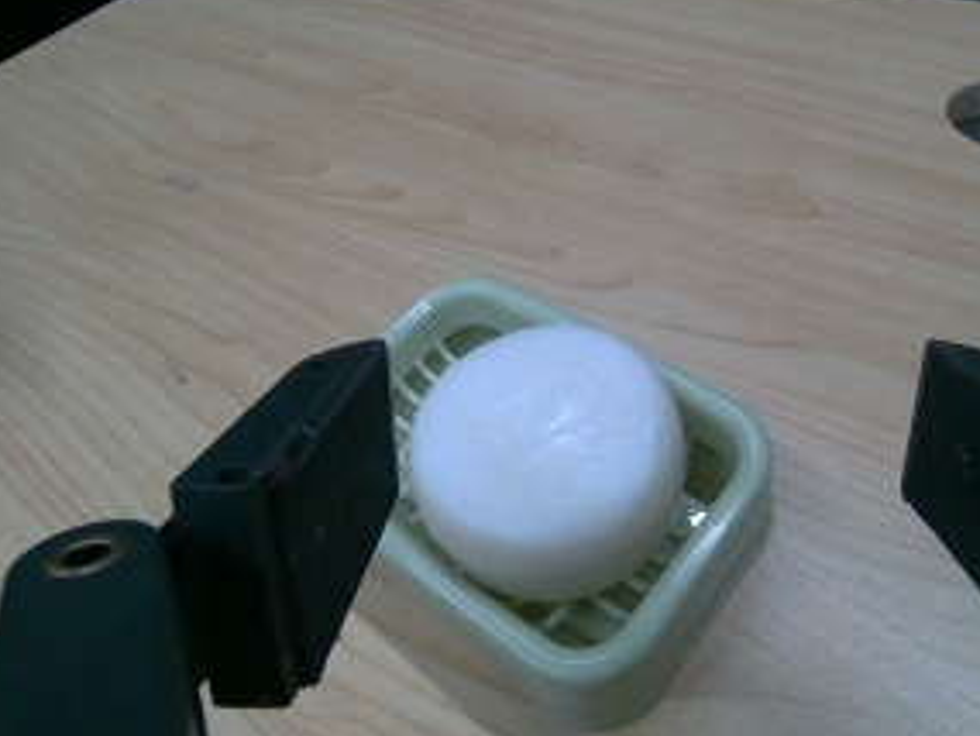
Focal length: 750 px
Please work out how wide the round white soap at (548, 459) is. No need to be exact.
6 centimetres.
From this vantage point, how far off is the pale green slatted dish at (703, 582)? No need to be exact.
17 centimetres.
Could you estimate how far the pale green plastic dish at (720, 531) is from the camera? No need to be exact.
17 centimetres.
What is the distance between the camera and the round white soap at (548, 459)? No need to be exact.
17 centimetres.
